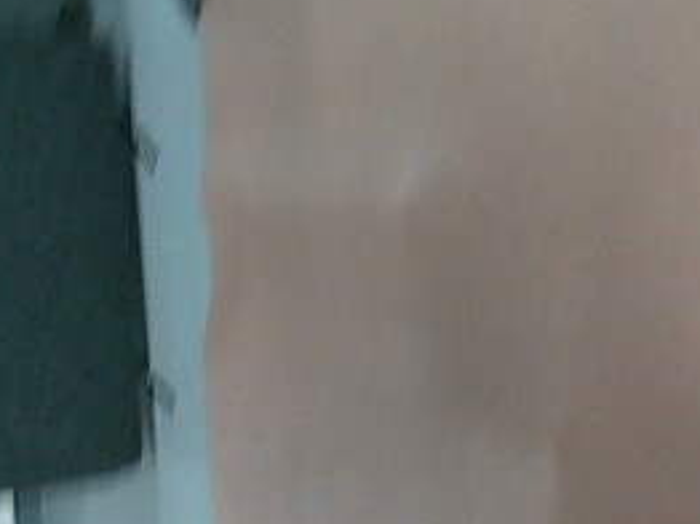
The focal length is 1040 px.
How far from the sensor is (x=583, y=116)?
0.385 m

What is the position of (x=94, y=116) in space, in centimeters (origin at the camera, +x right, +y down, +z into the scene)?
(-66.8, -37.6, 288.6)

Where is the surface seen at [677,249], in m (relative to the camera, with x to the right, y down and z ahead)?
(0.112, -0.004, 0.348)

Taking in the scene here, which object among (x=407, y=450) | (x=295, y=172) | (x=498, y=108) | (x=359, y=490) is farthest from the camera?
(x=295, y=172)

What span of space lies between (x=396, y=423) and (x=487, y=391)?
76mm

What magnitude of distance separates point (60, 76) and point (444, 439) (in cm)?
256.8

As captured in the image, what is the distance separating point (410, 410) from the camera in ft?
1.621

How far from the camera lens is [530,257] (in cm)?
41.4

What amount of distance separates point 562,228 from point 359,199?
147 millimetres

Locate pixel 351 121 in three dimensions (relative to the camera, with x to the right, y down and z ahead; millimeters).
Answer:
(2, -68, 526)

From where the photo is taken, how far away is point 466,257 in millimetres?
451

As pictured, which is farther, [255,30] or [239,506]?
[239,506]

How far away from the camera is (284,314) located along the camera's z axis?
59.8 centimetres

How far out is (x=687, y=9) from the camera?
341 mm

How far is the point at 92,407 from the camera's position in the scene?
2887 millimetres

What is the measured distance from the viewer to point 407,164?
1.594ft

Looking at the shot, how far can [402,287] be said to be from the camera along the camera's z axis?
49.6cm

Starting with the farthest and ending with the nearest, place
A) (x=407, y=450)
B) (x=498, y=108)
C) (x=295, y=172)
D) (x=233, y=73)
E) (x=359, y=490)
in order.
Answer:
(x=233, y=73)
(x=295, y=172)
(x=359, y=490)
(x=407, y=450)
(x=498, y=108)

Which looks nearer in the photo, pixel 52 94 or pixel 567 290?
pixel 567 290

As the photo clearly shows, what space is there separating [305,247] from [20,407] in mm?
2411

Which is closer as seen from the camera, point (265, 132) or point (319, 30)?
point (319, 30)

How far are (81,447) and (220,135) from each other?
2.399 metres

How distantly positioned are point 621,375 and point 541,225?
7.0cm
